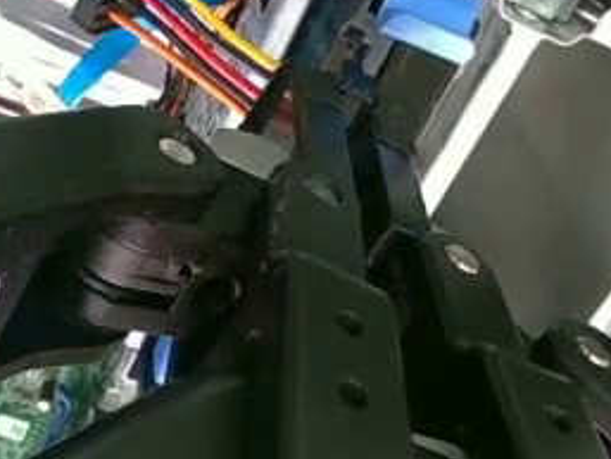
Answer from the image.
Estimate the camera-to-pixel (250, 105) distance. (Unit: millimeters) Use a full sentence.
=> The distance from the camera to pixel (250, 105) is 163 mm.
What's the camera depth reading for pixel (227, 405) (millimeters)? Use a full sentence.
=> The distance between the lens and pixel (227, 405) is 85 mm.
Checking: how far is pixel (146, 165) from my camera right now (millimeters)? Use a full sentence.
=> Measured from the camera, pixel (146, 165) is 106 mm away.
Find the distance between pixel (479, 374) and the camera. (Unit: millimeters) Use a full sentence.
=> Pixel (479, 374) is at a depth of 102 mm.
